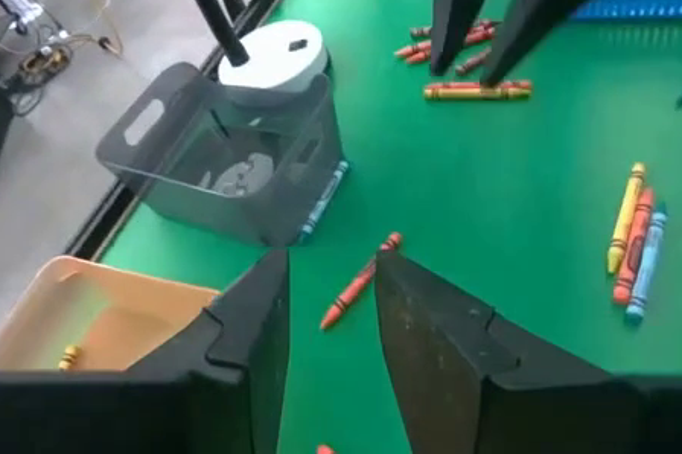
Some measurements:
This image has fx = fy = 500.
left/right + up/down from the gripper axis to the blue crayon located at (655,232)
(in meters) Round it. 0.23 m to the right; 0.08 m down
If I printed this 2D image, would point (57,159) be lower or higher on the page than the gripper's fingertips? higher
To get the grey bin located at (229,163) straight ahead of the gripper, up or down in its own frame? down
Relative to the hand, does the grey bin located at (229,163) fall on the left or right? left
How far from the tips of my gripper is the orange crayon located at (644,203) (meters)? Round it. approx. 0.32 m
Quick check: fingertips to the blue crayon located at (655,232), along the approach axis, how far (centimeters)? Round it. approx. 19 cm
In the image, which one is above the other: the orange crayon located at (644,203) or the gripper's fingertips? the orange crayon located at (644,203)
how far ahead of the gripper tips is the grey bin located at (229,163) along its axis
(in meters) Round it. approx. 0.38 m
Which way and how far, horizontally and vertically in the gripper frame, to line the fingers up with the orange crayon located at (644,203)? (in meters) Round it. 0.23 m to the right; 0.07 m down
